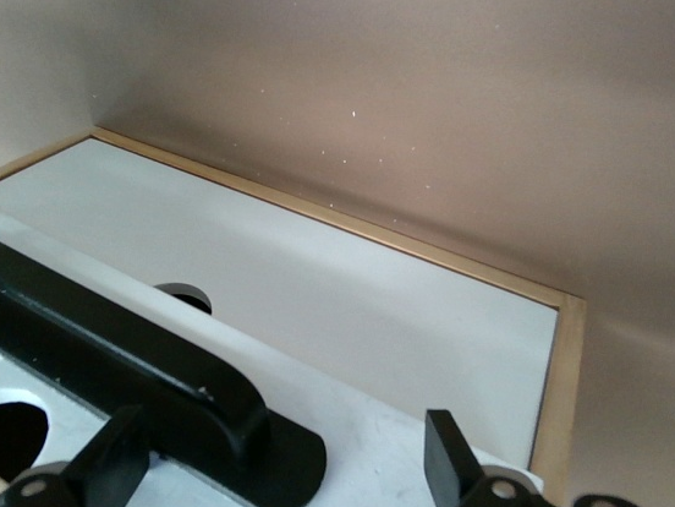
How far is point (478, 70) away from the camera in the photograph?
20.0 centimetres

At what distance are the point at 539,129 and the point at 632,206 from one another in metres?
0.051

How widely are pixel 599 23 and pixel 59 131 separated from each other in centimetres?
36.5

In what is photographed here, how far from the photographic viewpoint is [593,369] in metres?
0.260

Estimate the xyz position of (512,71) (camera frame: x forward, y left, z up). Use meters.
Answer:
(0.194, -0.072, 0.074)

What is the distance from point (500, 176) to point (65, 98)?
1.002ft

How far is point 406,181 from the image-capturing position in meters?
0.246

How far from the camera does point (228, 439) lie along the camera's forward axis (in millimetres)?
141

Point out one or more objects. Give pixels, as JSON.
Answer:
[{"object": "handle", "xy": [87, 344]}]

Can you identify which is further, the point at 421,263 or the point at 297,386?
the point at 421,263

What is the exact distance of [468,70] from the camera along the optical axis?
201 millimetres

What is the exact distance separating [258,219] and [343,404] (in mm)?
135

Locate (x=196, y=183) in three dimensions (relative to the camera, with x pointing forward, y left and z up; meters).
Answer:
(0.293, 0.088, 0.044)

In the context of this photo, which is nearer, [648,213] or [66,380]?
[66,380]

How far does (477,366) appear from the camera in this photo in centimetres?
20.9

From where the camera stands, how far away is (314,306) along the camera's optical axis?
0.749 feet

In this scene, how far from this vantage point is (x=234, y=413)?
0.445ft

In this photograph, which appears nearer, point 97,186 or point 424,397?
point 424,397
